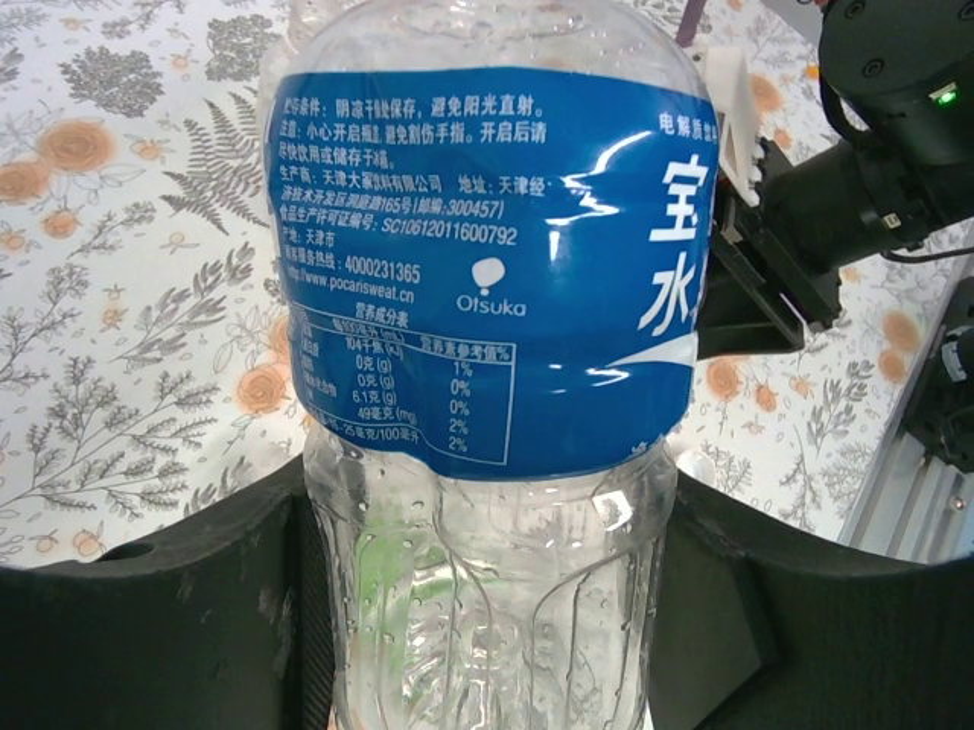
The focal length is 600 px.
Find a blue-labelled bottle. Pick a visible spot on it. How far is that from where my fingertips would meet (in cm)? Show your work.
Where the fingertips would meet: pixel (486, 441), depth ≈ 14.9 cm
Blue-labelled bottle: pixel (492, 171), depth ≈ 6.2 cm
Ahead = object depth − fingertip depth = 6.2 − 14.9 = -8.7 cm
Right of the fingertips ≈ 0.0 cm
Down from the fingertips ≈ -3.9 cm
Distance = √(ahead² + right² + down²) = √((-8.7)² + 0.0² + (-3.9)²) = 9.5 cm
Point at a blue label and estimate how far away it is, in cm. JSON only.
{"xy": [495, 228], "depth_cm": 6.4}
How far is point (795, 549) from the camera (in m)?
0.07
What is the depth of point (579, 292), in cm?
6.6
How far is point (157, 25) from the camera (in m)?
0.43
